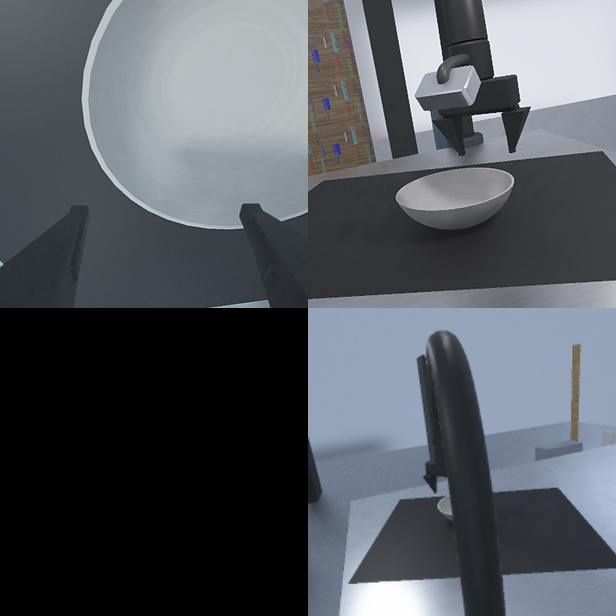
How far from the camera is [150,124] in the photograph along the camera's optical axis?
0.179 metres

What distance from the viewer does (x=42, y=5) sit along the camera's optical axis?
0.149 meters

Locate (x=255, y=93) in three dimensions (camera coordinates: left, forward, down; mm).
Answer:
(-62, 176, -37)

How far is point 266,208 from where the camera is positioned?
0.183 metres

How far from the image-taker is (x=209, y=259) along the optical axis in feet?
0.898

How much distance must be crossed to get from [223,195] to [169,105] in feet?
0.230

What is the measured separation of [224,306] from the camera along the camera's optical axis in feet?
1.054

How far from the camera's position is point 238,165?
0.639ft

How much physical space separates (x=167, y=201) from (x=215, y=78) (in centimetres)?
8.1

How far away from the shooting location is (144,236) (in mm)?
255

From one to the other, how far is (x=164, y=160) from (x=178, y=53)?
0.067 m

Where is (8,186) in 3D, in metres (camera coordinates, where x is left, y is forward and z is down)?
(0.119, 0.220, 0.027)

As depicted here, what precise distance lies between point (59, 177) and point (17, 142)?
0.041 metres

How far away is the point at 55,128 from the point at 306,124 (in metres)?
0.163

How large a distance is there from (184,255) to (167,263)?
0.019m

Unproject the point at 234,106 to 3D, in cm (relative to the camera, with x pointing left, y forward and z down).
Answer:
(-5.1, 18.1, -3.0)

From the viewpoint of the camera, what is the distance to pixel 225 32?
156 millimetres

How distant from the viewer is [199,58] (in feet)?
0.537
